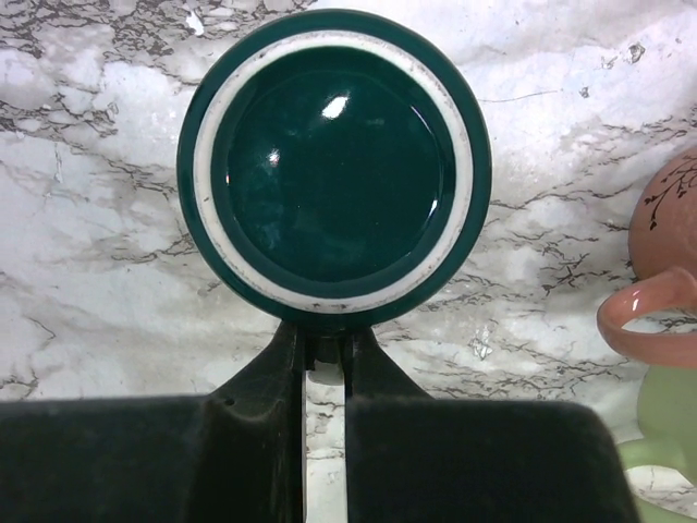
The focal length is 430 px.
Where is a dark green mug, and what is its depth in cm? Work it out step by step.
Position in the image: (334, 155)
Edges: (178, 169), (490, 169)
Apparent size = 490 - 178 = 312 px
Physical size: about 7.8 cm
Depth = focal length * physical size / apparent size = 430 * 7.8 / 312 = 10.8 cm
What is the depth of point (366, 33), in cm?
9.9
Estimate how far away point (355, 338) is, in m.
0.113
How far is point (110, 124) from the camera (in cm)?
18.4
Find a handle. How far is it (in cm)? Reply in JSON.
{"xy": [671, 289], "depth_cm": 16.7}
